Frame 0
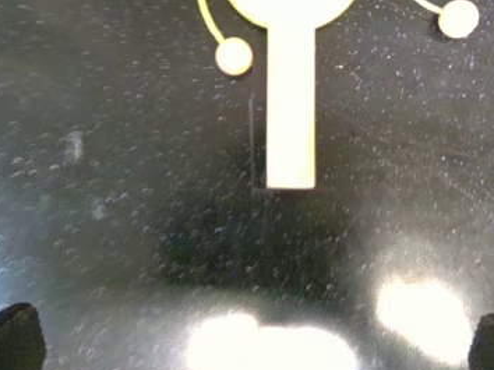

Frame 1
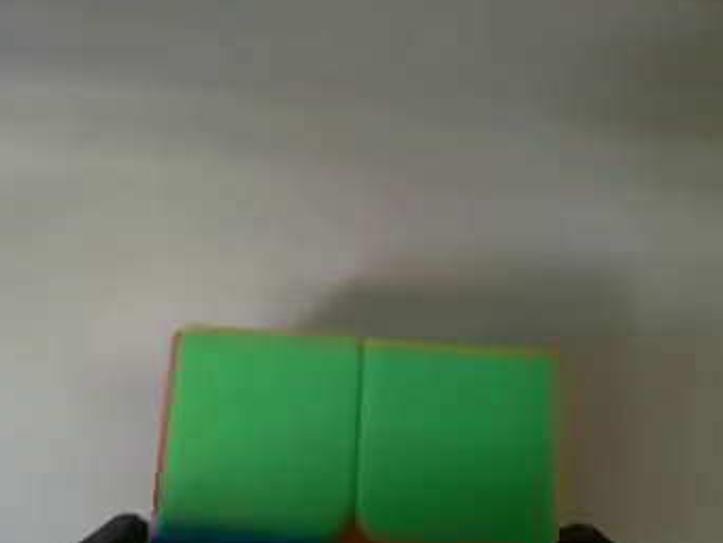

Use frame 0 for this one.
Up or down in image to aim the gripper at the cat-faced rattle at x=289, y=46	up
